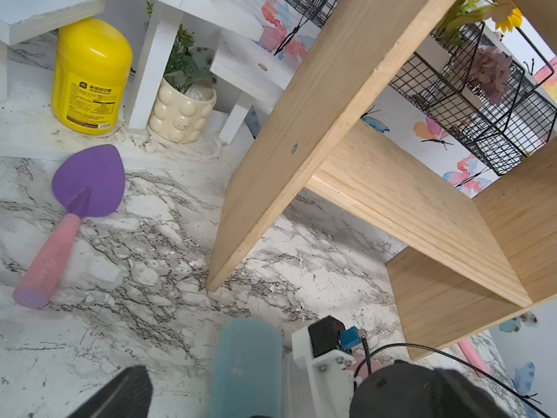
(1) Pushing the pink handle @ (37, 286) leftward: does that bring it nearer the image centre?
Solution: no
(2) After a vertical flip of this frame, where would the purple trowel appear: left or right?
Solution: left
(3) If the camera rolled a full turn around its lens axis, which side of the image would the purple trowel be on, left or right?
Solution: left
(4) If you push the pink handle toward the centre of the photo, on which side of it are you, left or right?
Solution: left
